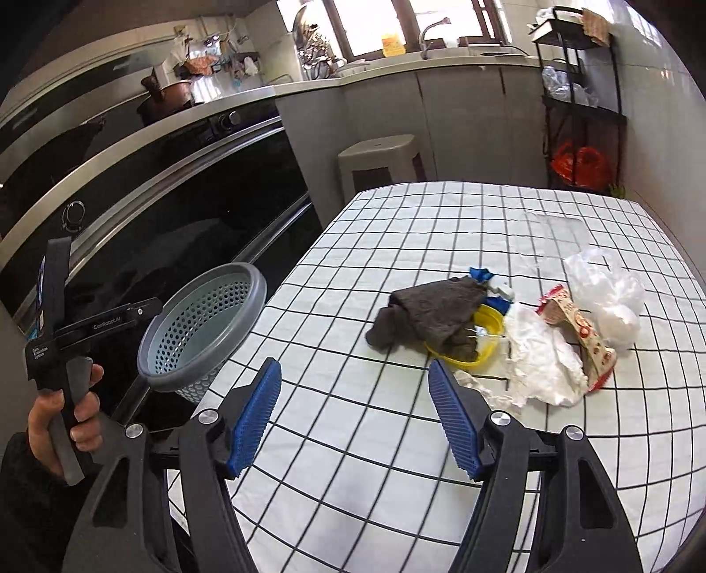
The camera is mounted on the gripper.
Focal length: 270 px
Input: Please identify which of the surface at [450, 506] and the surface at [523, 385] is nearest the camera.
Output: the surface at [450, 506]
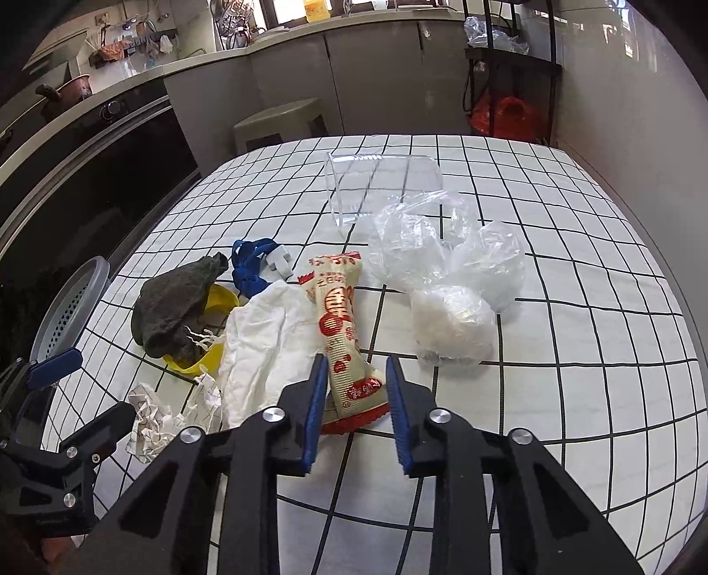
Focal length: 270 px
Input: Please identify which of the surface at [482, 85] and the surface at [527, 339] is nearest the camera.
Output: the surface at [527, 339]
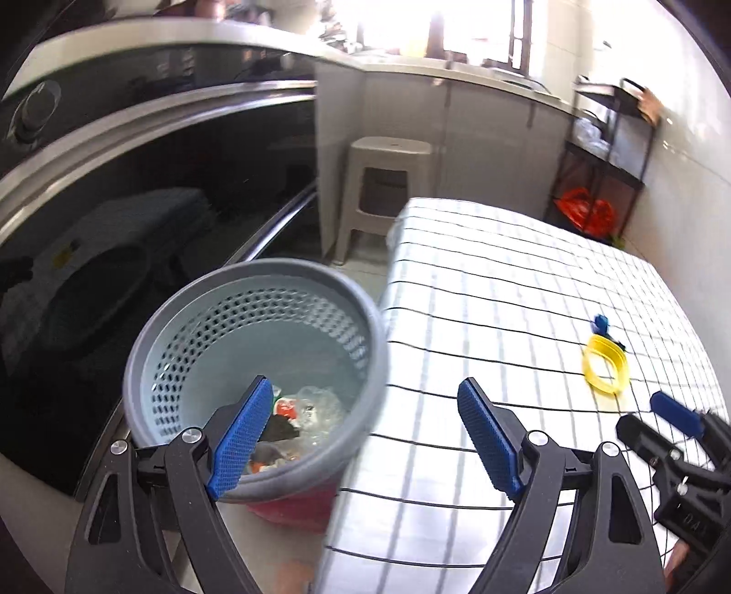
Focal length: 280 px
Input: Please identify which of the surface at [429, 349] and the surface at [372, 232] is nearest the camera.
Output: the surface at [429, 349]
